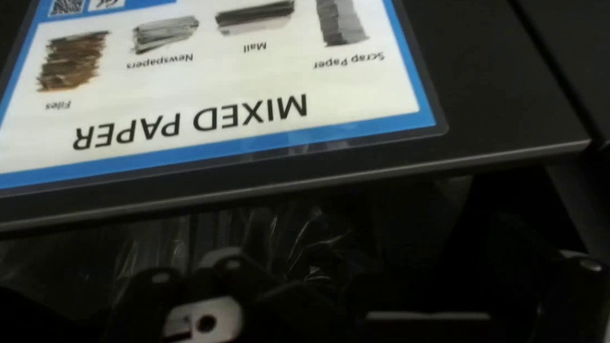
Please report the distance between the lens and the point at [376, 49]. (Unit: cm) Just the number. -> 26.9
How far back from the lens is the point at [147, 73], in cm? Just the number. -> 27.9
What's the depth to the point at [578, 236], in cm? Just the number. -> 20.8
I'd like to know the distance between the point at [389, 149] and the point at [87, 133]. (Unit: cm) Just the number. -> 18.8
